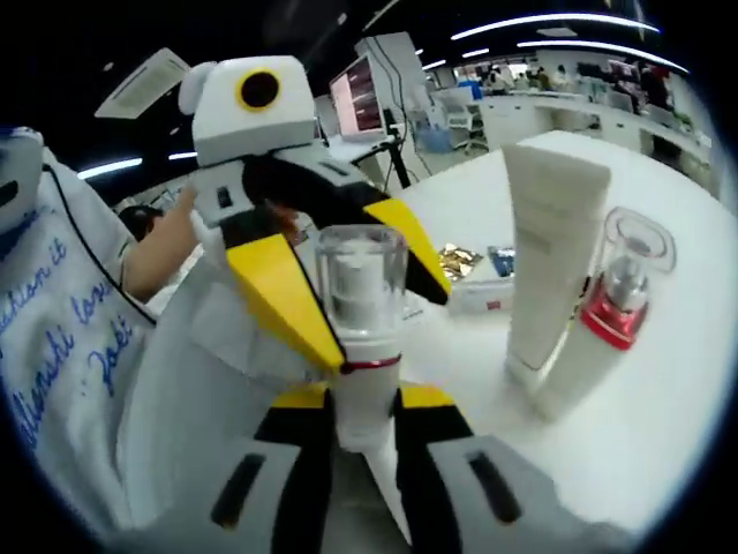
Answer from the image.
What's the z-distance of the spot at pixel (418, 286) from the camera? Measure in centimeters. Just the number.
8.8
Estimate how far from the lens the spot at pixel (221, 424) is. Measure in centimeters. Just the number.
17.5
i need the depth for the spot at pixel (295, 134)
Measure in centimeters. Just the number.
12.8
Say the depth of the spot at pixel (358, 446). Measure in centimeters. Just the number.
8.6
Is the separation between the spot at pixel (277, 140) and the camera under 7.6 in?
Yes
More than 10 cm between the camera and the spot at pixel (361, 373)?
No
